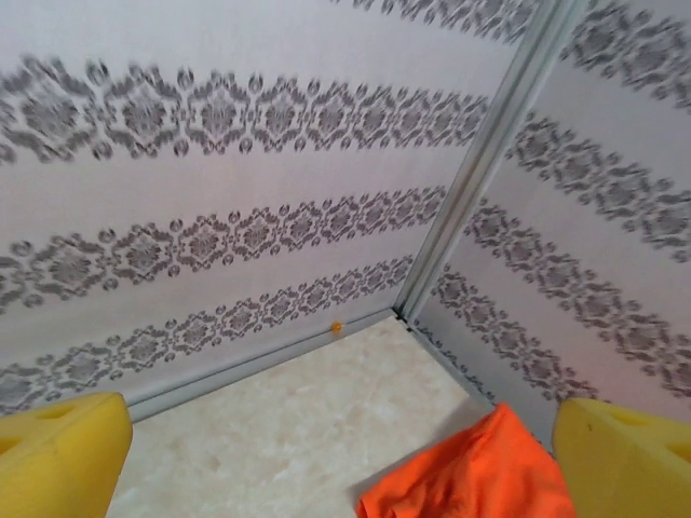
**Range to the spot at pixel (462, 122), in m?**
Looks like 0.558 meters.

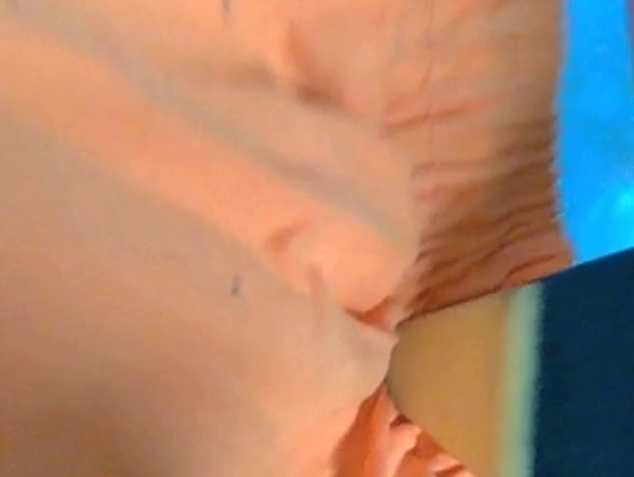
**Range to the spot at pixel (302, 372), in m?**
Looks like 0.150 meters.

